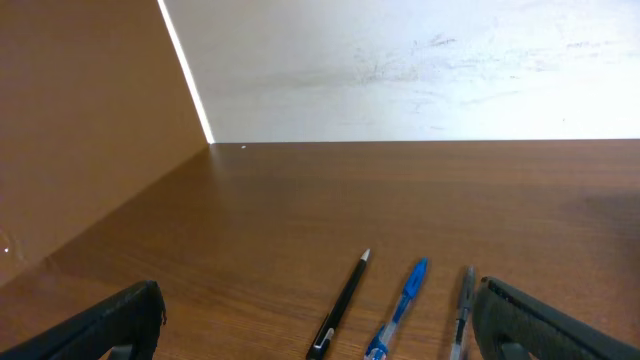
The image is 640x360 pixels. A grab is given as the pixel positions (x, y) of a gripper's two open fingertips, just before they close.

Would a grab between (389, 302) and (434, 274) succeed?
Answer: No

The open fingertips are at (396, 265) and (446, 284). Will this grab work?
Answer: Yes

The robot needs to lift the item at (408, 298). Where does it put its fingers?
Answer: [[400, 275], [434, 288]]

